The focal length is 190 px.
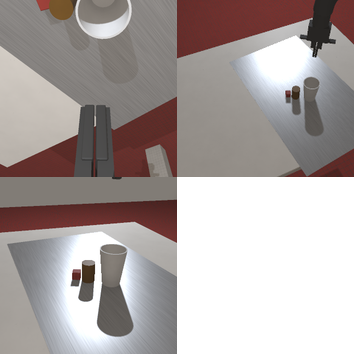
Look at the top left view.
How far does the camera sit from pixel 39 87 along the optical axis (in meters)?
0.448

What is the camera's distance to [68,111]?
19.54 inches

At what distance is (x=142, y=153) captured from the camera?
1.868m

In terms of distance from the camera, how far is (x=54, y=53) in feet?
1.270

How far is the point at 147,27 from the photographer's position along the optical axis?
0.338 m

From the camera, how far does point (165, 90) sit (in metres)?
0.431

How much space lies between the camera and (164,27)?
336 millimetres

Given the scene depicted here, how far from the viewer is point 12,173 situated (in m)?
2.287
